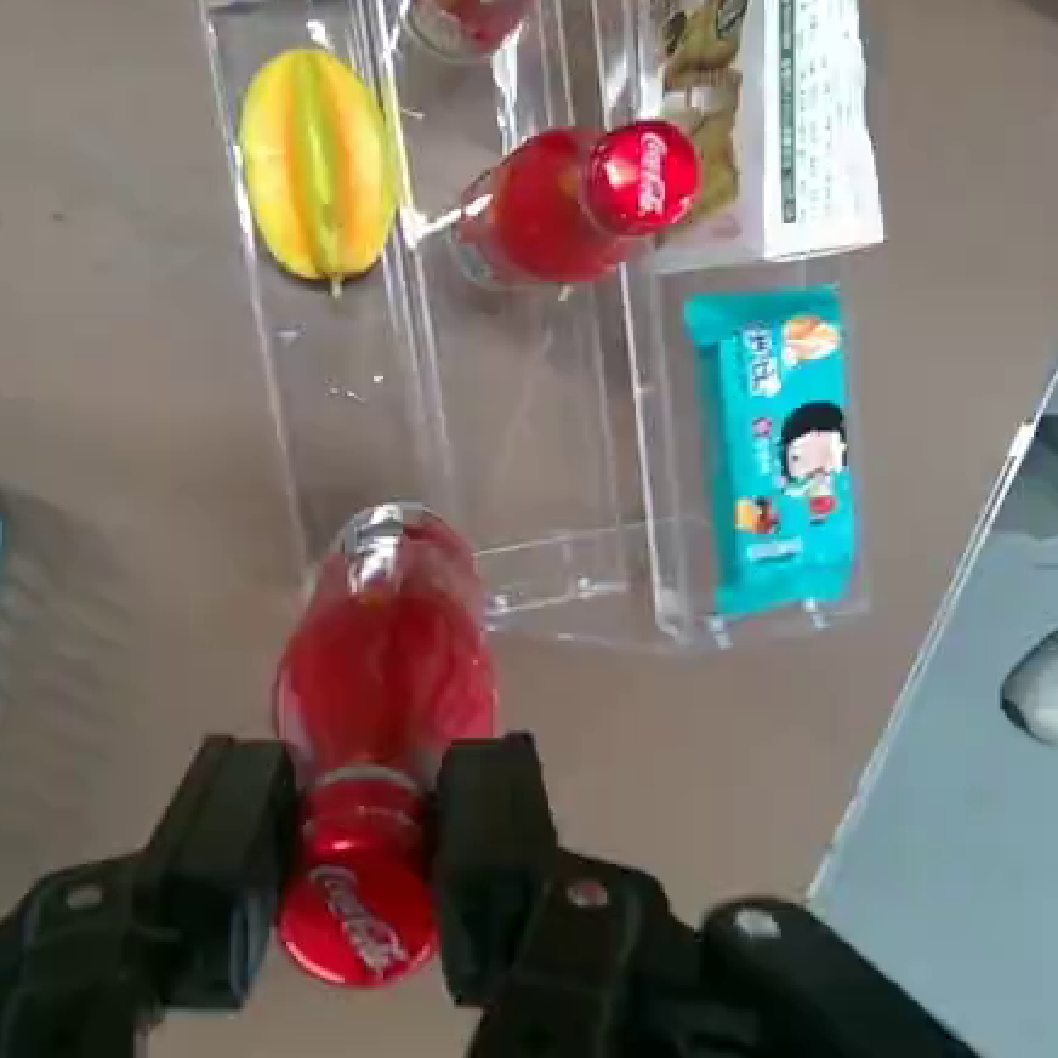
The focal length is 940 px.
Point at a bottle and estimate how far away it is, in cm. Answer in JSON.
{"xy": [576, 202], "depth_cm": 26.3}
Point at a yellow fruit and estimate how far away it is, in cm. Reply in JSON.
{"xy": [316, 149], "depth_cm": 41.8}
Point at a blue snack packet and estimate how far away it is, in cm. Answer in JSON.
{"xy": [770, 348], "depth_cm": 33.3}
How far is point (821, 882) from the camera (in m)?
0.594
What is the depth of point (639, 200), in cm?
24.4
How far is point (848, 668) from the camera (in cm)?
57.0
